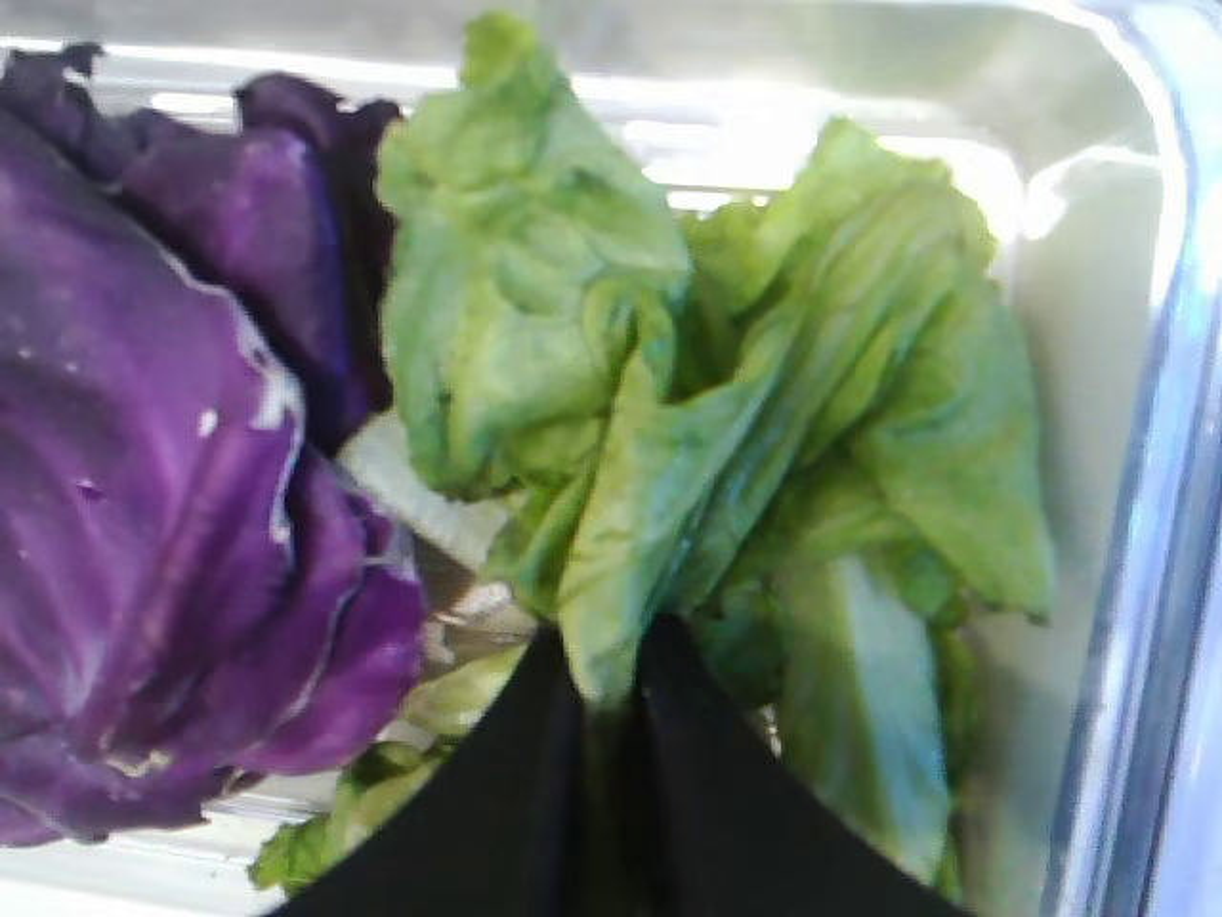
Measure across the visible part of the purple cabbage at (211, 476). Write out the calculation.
Physical size ≈ 8.2 cm
Endpoints: (211, 138), (211, 797)
Size in the image = 797 - 138 = 659 px
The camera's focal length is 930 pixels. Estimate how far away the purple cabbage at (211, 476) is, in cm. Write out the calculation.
Depth = focal length × physical size / size in the image = 930 × 8.2 / 659 = 11.6 cm
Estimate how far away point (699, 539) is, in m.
0.107
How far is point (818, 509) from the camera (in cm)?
11.3
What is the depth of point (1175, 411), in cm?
10.3
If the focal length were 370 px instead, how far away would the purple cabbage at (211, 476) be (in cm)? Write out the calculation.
Depth = focal length × physical size / size in the image = 370 × 8.2 / 659 = 4.6 cm
